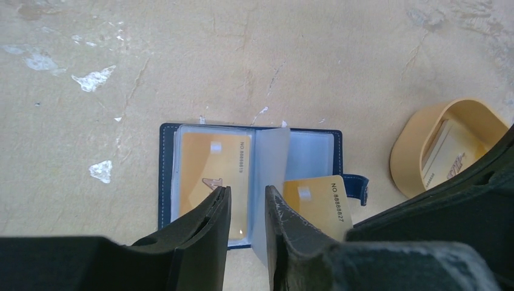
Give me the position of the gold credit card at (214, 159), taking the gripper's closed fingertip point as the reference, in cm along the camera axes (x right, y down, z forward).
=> -2.9, -1.6, 5.8
